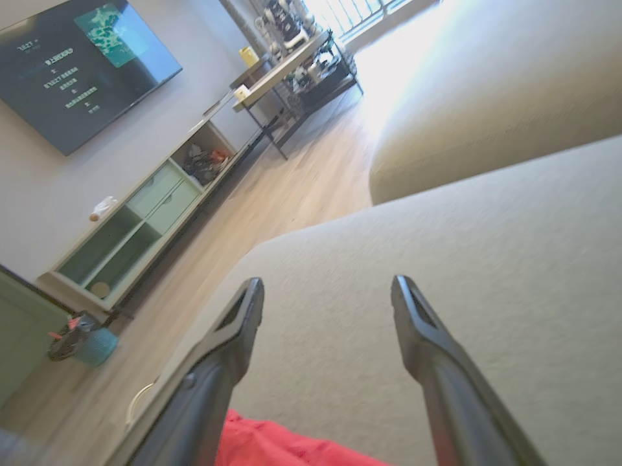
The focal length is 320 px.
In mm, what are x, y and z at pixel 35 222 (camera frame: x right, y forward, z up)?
(-1656, 1947, 61)

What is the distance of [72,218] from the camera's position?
207.7 cm

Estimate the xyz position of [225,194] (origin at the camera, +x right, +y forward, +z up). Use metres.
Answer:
(-0.703, 2.687, 0.312)

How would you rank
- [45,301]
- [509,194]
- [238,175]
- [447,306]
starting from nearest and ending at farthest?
1. [447,306]
2. [509,194]
3. [45,301]
4. [238,175]

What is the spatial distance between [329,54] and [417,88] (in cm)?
255.6

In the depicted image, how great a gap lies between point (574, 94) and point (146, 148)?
8.663 ft

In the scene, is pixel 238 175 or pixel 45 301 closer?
pixel 45 301

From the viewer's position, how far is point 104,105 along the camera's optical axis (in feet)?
7.410

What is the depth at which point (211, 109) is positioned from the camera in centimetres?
284.2

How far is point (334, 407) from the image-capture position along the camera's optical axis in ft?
0.834

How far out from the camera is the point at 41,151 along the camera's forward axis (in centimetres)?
201.9

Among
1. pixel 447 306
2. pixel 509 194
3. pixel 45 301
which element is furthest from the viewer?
pixel 45 301

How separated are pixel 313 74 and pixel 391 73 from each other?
0.899 metres

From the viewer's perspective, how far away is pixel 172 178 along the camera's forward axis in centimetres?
225.7

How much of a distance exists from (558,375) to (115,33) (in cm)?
309.1

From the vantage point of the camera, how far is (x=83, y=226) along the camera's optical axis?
83.12 inches

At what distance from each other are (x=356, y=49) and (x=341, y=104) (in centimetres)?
153.9

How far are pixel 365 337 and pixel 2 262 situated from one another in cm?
238.5

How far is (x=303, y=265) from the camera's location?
1.493 ft

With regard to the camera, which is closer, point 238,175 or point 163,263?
point 163,263

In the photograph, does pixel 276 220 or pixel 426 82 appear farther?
pixel 276 220

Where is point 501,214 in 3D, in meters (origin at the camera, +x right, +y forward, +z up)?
(0.180, 0.296, 0.017)

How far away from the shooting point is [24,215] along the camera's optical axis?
1.918m
